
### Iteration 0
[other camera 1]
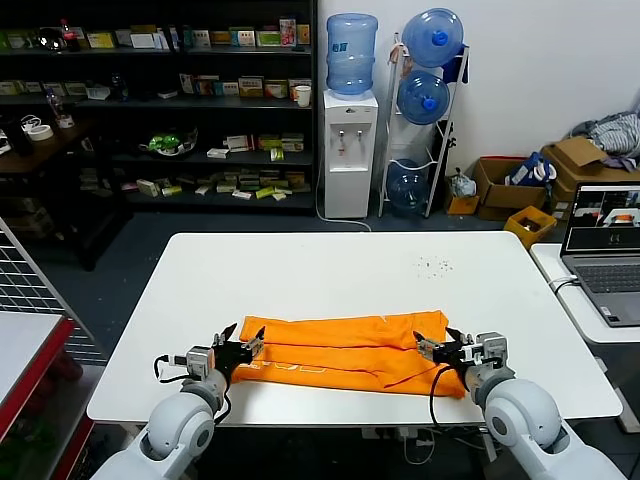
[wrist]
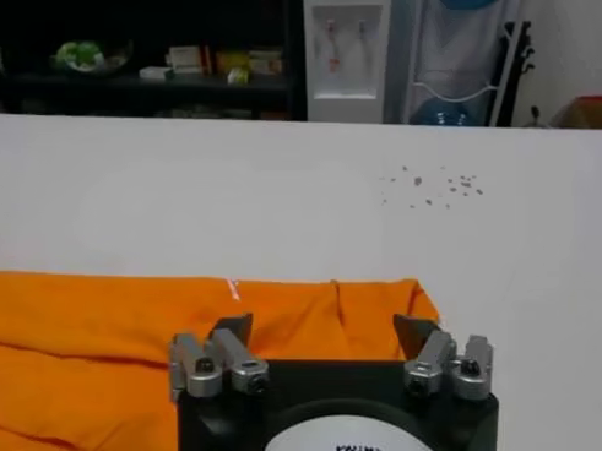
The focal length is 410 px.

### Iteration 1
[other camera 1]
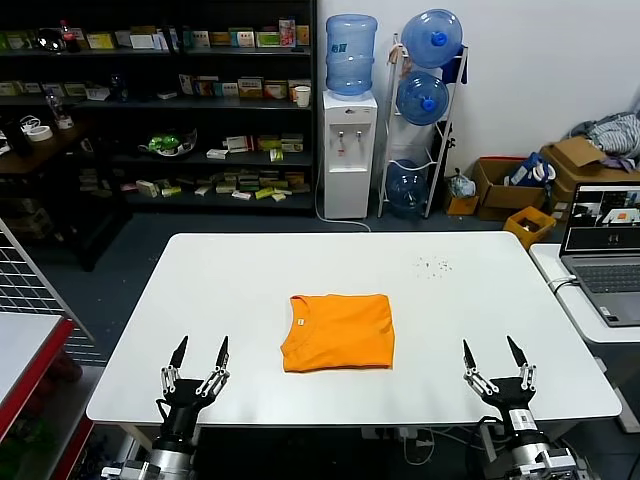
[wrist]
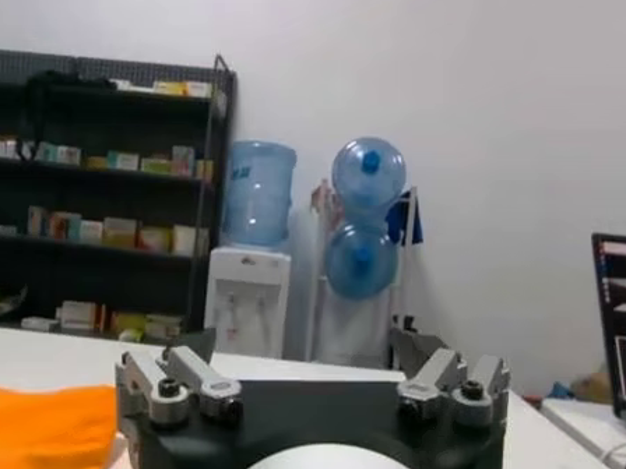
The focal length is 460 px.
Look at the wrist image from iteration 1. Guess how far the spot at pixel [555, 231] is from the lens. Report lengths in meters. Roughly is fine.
2.05 m

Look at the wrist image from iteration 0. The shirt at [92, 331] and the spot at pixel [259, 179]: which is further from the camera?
the spot at pixel [259, 179]

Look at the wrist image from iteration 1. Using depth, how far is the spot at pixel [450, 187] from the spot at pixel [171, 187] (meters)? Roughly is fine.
1.23 m

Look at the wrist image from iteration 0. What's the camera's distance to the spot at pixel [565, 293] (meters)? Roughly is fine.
0.34 m

